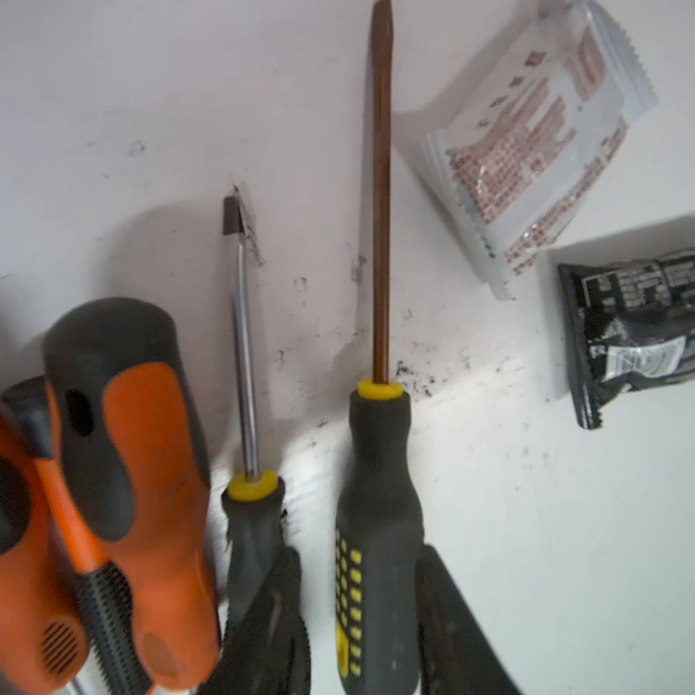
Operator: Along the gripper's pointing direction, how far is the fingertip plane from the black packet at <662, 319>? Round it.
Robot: Around 2 in to go.
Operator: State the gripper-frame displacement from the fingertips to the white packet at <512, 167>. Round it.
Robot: The move is 2 in right, 3 in up and 2 in forward.
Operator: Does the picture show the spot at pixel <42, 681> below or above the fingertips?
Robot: In the picture, the spot at pixel <42, 681> is below the fingertips.
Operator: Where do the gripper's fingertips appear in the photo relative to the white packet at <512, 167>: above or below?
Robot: In the photo, the gripper's fingertips are below the white packet at <512, 167>.
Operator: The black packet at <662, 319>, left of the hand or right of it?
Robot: Right, that's it.
